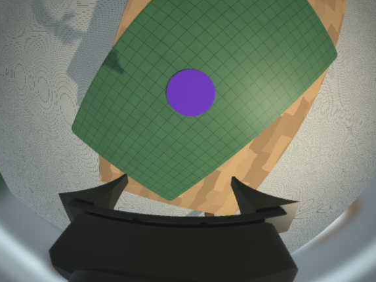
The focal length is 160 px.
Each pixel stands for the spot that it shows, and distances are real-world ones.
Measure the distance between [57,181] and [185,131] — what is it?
249.5 centimetres

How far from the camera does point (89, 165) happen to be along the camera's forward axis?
1.550 m

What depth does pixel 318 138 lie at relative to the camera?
4.202 ft

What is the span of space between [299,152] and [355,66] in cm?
121.7

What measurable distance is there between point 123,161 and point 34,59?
1.744 meters

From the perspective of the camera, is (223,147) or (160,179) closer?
(223,147)

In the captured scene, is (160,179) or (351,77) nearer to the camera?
(160,179)

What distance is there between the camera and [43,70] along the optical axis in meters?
0.997

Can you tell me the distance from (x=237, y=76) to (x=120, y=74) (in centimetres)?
25.9

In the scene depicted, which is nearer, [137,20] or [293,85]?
[137,20]

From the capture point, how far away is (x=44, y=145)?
4.755ft

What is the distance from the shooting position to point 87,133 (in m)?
0.389

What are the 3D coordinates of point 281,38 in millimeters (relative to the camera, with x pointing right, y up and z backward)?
(204, 224, -251)

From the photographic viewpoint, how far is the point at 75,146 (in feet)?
4.668

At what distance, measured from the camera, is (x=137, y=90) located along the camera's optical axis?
32.8cm

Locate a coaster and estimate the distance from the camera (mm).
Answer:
[190,92], 325 mm

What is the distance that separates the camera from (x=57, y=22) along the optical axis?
2.536 feet

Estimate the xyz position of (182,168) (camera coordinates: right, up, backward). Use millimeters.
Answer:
(-17, -78, -435)
